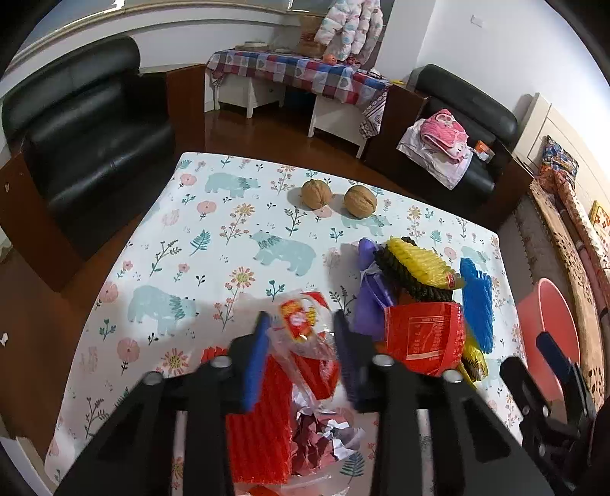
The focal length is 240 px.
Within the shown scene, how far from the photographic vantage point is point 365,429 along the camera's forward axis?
0.141 meters

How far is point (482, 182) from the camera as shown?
0.920m

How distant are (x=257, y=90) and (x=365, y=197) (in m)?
1.670

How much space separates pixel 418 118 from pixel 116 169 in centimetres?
141.3

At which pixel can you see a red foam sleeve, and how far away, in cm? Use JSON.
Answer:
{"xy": [255, 430], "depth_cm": 9.9}

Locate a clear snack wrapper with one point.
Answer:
(301, 324)

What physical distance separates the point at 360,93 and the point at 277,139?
597 mm

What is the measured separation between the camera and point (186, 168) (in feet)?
0.873

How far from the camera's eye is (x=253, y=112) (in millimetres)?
1592

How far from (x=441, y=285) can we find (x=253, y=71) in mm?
1680

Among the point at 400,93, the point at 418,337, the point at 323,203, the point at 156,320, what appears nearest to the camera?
the point at 418,337

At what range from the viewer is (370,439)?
13.6 cm

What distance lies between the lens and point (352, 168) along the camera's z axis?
1271mm

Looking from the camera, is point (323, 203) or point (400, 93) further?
point (400, 93)

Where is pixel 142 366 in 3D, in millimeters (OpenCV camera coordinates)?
(-125, 83, 136)

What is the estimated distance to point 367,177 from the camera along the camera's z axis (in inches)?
48.98

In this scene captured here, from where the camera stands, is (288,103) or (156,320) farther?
(288,103)

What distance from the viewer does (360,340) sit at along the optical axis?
90 mm

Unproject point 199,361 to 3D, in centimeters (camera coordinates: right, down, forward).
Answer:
(-7.7, 7.7, 15.2)
